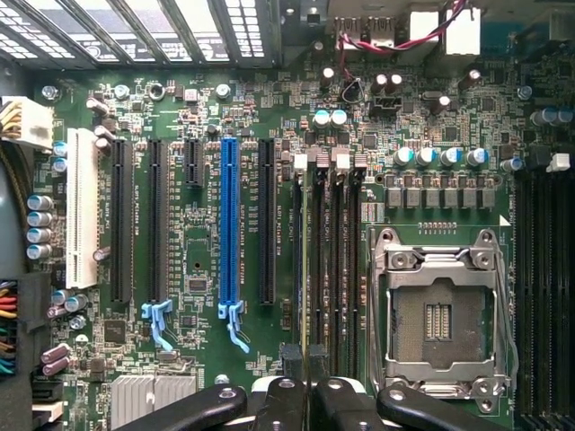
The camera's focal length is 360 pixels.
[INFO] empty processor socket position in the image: (437,310)
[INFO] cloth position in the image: Not visible
